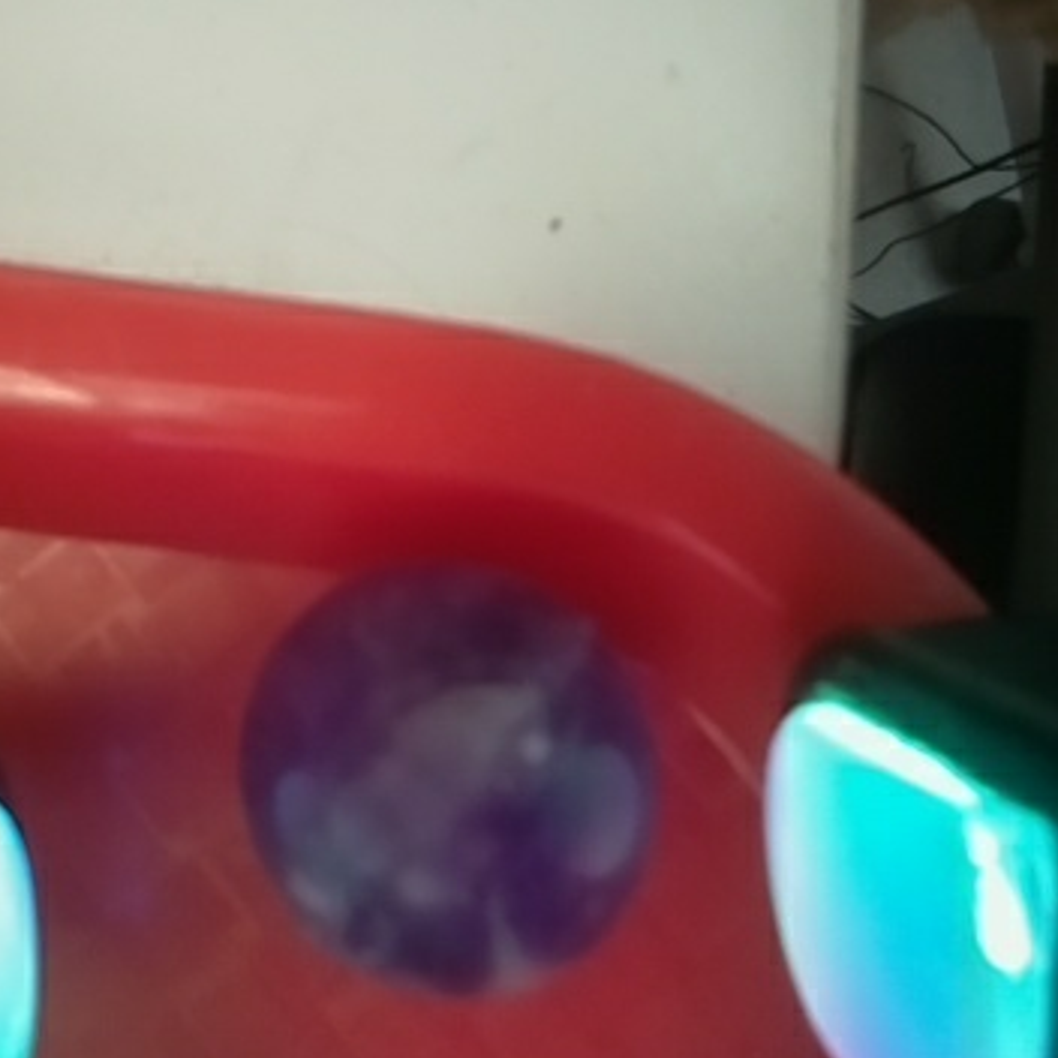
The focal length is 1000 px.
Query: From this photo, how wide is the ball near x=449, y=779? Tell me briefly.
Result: 2.6 centimeters or so.
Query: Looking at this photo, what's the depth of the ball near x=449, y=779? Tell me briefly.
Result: About 5.7 centimeters from the camera.
